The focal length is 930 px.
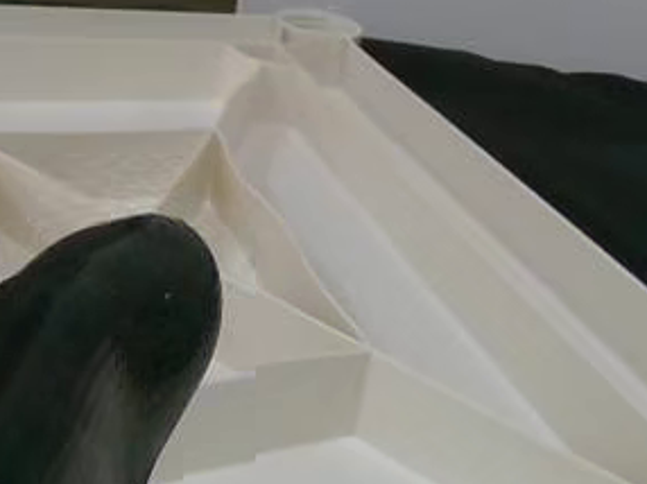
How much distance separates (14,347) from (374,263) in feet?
1.003

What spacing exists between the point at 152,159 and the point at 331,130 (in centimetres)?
11.0

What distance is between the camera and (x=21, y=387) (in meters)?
0.068

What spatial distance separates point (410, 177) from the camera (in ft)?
1.344

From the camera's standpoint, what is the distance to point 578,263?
35.3 cm

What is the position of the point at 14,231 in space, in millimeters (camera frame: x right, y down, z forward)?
(-103, -4, 317)

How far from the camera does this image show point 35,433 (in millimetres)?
66

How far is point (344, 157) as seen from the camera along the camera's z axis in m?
0.438

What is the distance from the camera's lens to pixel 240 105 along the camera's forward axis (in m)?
0.444

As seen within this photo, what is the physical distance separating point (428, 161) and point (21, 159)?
18.3 cm

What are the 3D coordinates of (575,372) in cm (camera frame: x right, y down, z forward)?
(8.5, 4.4, 30.3)

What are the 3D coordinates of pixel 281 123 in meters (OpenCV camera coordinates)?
(-0.020, -0.062, 0.471)

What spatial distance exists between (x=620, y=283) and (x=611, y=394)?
0.058 m

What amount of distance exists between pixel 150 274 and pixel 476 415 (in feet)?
0.615

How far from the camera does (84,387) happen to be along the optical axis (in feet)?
0.234

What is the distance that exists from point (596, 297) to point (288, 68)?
20.7 centimetres

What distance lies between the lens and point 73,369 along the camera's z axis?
0.071 metres

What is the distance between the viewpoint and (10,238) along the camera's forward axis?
314 mm
